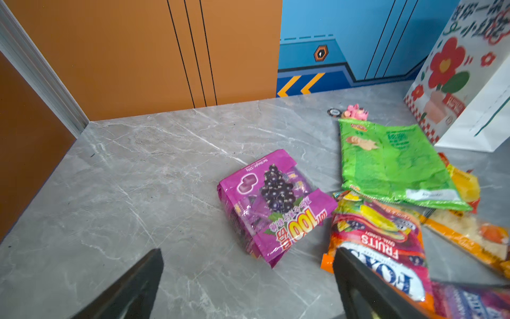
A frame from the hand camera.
What depth would a depth sensor at the camera report for the green packet @ (394, 168) (meters)? Answer: 0.360 meters
The purple packet @ (275, 208) — how wide is it in reality (meters)? Answer: 0.131 meters
